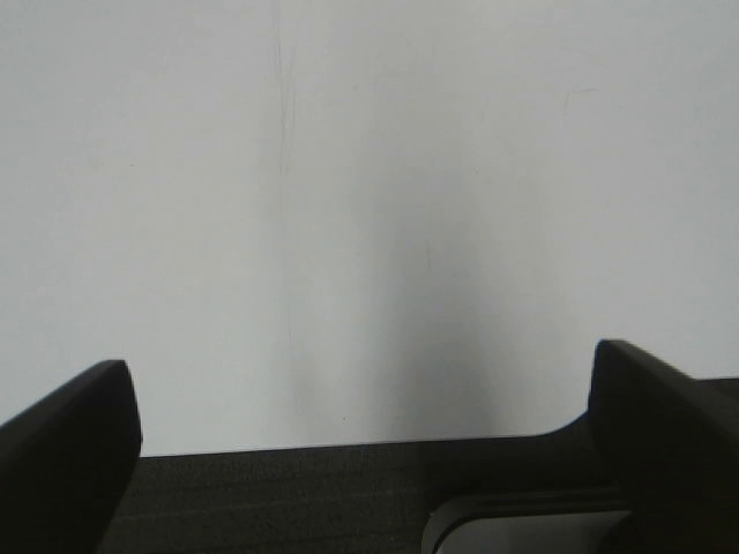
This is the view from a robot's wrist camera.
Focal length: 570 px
**How far does the camera sit from the point at [732, 317]? I need it in inches.**
13.0 inches.

**Does the gap between the lens and the point at [131, 75] exceed 7.9 inches? Yes or no?**
Yes.

**Using depth, how far is the point at [468, 135] from the point at [270, 242]? I need it in inches.**
5.4 inches.

